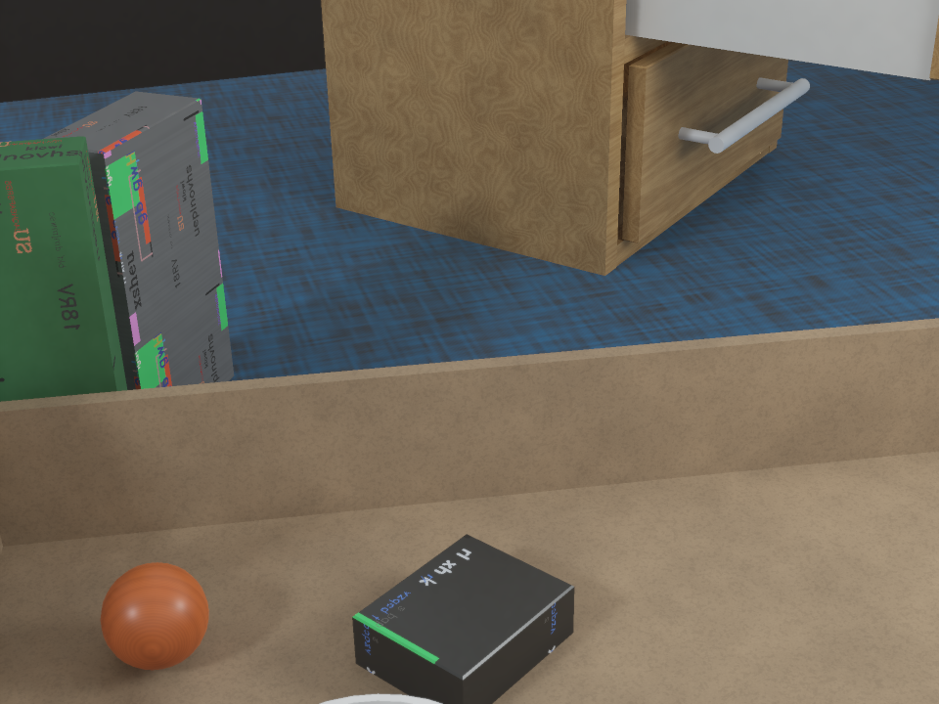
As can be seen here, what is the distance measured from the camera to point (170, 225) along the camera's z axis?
0.673 metres

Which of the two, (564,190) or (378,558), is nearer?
(378,558)

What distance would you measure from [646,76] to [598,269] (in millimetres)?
129

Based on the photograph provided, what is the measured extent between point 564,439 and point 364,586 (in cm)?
12.1

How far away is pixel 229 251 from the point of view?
3.001 feet

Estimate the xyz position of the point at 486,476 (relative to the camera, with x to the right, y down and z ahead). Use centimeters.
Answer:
(0.8, 6.0, 63.8)

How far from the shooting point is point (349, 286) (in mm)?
863

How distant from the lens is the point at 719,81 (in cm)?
91.6

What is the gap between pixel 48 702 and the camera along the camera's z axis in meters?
0.525

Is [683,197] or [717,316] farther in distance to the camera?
[683,197]

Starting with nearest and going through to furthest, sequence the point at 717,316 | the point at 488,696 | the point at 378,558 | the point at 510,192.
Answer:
the point at 488,696
the point at 378,558
the point at 717,316
the point at 510,192

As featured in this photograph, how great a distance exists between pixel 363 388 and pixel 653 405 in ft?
0.459

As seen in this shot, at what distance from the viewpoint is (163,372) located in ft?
2.258

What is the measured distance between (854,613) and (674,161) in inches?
15.88

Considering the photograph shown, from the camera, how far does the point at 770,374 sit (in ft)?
2.081

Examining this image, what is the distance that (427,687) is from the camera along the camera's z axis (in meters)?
0.512

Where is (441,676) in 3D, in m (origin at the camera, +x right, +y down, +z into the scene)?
(-0.011, 0.123, 0.503)

